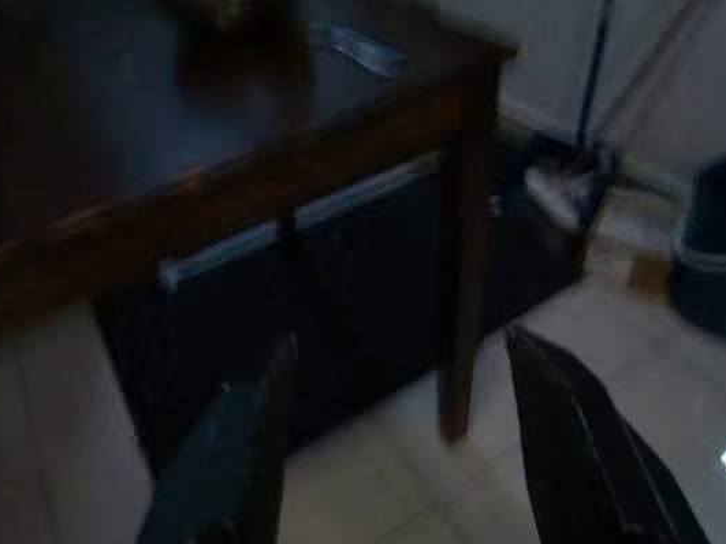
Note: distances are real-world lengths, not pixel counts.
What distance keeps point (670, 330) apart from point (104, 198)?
104.9 cm

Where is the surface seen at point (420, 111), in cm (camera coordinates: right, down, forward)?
(4.9, -13.9, 48.4)

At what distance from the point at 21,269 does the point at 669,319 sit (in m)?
1.108

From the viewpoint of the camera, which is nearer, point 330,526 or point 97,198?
point 97,198

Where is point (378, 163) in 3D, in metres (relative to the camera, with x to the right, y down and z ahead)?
(0.013, -0.096, 0.497)

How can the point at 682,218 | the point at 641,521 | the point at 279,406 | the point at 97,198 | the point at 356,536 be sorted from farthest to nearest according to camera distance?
the point at 682,218, the point at 356,536, the point at 97,198, the point at 279,406, the point at 641,521

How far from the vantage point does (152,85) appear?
52.0 cm

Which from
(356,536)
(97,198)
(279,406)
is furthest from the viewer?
(356,536)

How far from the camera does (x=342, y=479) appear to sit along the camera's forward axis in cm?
91.4

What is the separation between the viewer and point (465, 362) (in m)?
0.797

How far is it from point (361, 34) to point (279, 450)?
1.771 ft

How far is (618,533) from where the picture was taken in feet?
0.218

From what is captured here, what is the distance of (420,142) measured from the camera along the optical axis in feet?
1.675

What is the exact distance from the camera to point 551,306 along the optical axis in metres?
1.149

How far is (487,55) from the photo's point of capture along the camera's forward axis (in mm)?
498

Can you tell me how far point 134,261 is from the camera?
41.4cm

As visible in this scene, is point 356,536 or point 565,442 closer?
point 565,442

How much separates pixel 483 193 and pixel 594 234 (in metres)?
0.630

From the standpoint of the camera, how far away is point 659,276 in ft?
3.600

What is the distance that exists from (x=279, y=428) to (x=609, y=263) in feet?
3.832

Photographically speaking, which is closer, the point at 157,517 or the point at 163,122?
the point at 157,517

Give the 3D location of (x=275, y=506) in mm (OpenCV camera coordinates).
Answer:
(-14, 37, 86)

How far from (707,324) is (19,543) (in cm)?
125.2
